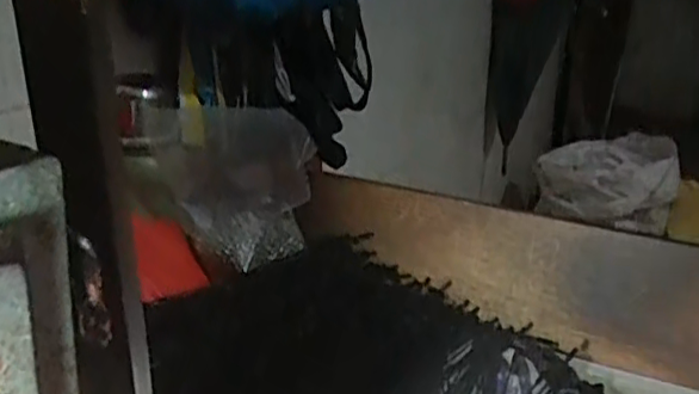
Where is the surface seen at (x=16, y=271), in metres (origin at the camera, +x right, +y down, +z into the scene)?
(-0.063, 0.014, 0.137)

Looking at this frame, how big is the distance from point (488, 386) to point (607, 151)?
2.23m

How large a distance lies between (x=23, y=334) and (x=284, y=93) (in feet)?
2.54

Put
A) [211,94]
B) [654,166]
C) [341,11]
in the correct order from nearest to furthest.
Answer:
[211,94], [341,11], [654,166]

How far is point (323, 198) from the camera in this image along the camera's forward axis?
63.1cm

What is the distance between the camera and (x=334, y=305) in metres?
0.58

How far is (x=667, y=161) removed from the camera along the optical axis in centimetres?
274.3

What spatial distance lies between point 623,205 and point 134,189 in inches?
82.55

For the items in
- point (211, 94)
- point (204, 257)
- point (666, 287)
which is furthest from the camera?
point (211, 94)

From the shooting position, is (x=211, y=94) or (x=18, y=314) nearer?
(x=18, y=314)

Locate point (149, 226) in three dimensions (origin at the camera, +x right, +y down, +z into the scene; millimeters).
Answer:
(-170, 25, 616)

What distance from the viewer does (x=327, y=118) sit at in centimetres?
101.1

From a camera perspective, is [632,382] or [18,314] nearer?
[18,314]

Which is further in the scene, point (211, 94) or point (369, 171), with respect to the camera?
point (369, 171)

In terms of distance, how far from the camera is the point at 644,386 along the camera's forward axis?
0.56 m

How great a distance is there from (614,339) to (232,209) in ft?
1.11

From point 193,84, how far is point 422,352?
1.333ft

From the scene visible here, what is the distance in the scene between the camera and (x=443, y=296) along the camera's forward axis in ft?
2.09

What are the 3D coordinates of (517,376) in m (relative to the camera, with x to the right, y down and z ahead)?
(0.128, 0.137, 0.552)

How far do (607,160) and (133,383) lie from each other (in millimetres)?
2499

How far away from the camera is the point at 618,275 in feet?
1.88

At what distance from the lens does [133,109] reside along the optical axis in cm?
64.6

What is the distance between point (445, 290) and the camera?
64.0 centimetres
